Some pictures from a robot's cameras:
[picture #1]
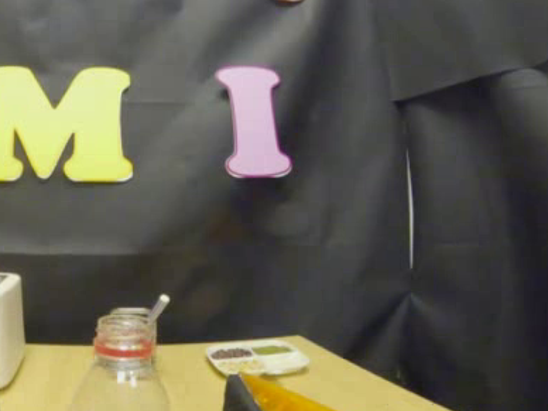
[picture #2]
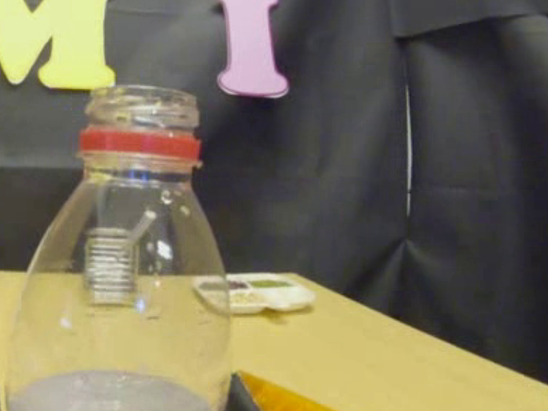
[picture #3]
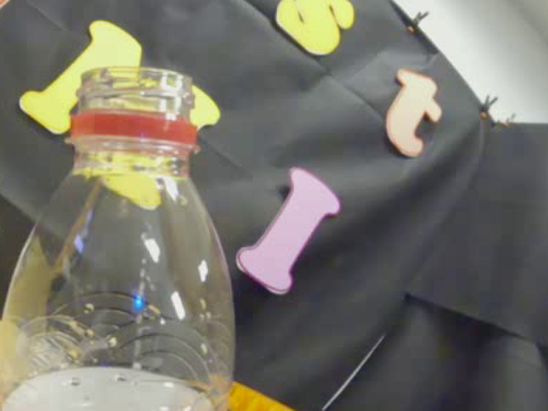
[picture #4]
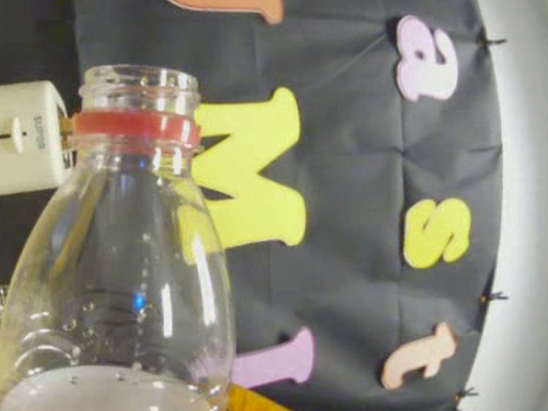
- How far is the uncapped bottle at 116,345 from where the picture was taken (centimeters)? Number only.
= 8.8
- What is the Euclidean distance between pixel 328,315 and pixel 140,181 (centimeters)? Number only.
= 106.0
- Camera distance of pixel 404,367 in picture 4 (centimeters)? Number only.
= 127.9
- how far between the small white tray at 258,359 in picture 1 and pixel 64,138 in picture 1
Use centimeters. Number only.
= 63.4
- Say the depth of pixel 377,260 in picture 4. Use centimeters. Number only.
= 114.4
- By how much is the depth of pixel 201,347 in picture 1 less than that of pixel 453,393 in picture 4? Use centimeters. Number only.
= 64.3
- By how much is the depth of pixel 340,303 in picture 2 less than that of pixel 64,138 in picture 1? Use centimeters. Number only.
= 23.4
